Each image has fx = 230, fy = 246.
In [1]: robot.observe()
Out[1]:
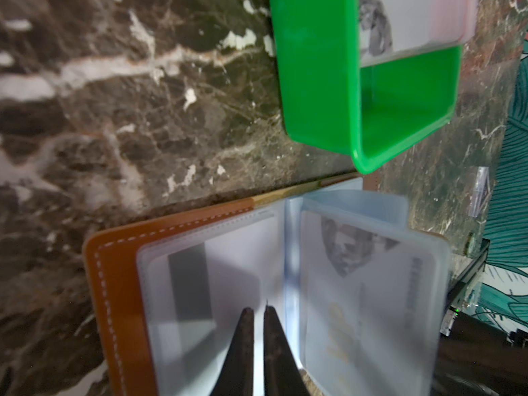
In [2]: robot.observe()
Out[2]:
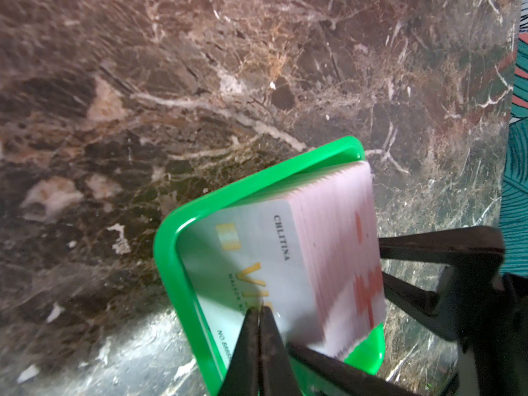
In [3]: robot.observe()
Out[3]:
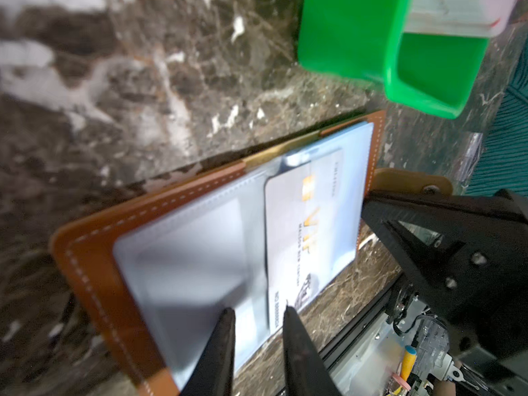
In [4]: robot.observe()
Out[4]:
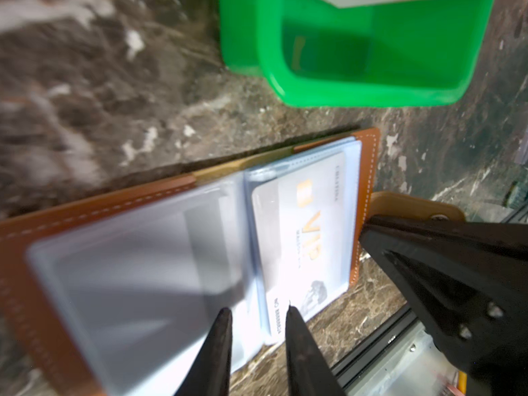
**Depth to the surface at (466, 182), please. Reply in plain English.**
Its depth is about 24.1 cm.

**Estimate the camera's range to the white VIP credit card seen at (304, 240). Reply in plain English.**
Looks like 11.3 cm.

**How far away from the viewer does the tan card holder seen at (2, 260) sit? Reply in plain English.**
5.8 cm from the camera.

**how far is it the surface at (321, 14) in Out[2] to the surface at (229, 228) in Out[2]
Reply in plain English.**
Somewhere around 13.3 cm.

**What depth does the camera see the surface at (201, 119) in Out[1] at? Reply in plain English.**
I'd estimate 8.0 cm.

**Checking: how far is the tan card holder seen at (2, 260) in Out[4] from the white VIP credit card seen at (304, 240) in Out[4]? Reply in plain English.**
Estimated: 10.5 cm.

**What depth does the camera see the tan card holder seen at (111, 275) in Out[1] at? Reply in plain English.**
I'd say 6.8 cm.

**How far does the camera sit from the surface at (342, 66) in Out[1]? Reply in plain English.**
Depth: 6.4 cm.

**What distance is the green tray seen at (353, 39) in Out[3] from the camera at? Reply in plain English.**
Somewhere near 6.4 cm.

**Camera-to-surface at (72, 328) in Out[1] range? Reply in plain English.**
I'd say 6.9 cm.

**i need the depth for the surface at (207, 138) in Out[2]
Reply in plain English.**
Looks like 10.5 cm.

